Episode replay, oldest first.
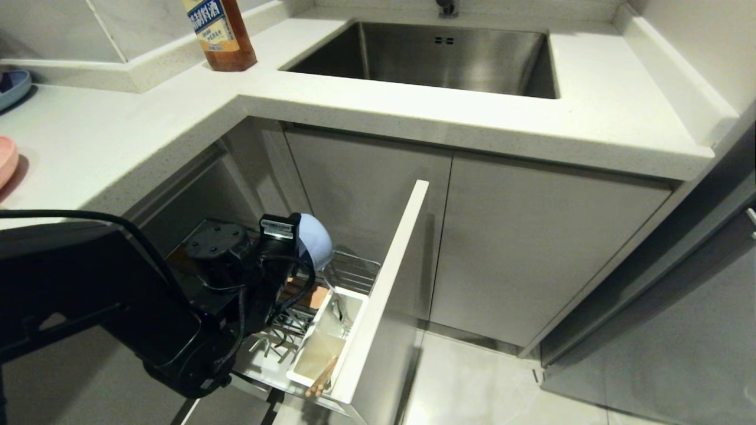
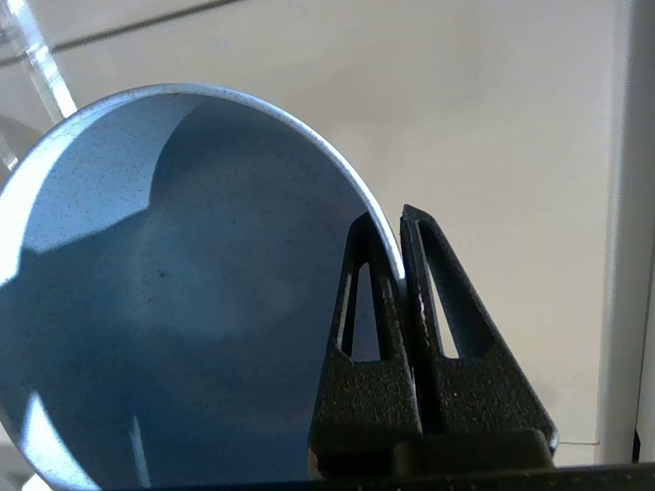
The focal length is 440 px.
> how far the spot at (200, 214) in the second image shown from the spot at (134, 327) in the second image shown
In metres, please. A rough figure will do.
The spot at (200, 214) in the second image shown and the spot at (134, 327) in the second image shown are 0.05 m apart.
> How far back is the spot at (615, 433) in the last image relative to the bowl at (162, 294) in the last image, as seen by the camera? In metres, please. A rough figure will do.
Depth-wise, the spot at (615, 433) in the last image exceeds the bowl at (162, 294) in the last image by 0.10 m.
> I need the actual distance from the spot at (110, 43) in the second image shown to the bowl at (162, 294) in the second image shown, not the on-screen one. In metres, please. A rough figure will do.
The real-world distance between the spot at (110, 43) in the second image shown and the bowl at (162, 294) in the second image shown is approximately 0.15 m.
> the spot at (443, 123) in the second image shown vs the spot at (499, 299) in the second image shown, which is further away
Of the spot at (443, 123) in the second image shown and the spot at (499, 299) in the second image shown, the one farther from the camera is the spot at (499, 299) in the second image shown.
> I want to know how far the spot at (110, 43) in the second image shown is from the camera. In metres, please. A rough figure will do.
Along the camera's viewing axis, the spot at (110, 43) in the second image shown is 0.24 m out.
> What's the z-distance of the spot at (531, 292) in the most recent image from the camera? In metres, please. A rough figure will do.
From the lens, the spot at (531, 292) in the most recent image is about 0.24 m away.
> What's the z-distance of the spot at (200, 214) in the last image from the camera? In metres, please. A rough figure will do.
The spot at (200, 214) in the last image lies at roughly 0.17 m from the camera.
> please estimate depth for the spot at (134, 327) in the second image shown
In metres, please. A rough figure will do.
As far as I can tell, the spot at (134, 327) in the second image shown is 0.17 m from the camera.
